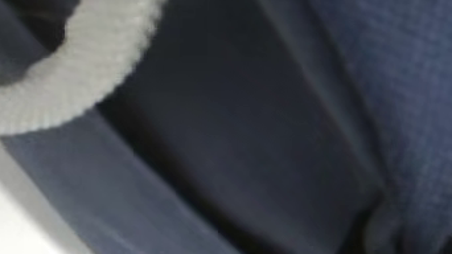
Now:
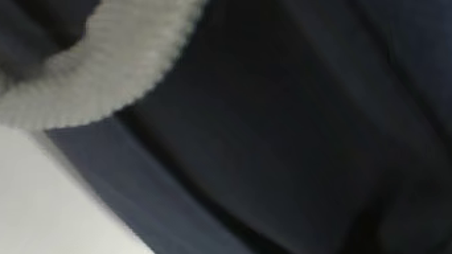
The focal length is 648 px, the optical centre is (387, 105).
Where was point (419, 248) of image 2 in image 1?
on the gripper
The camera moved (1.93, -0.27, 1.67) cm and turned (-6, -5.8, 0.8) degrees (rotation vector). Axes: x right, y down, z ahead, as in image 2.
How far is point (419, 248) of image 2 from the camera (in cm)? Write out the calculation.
Match in image 1: it moves with the camera, so can't triangulate
Estimated depth ≈ 10.2 cm
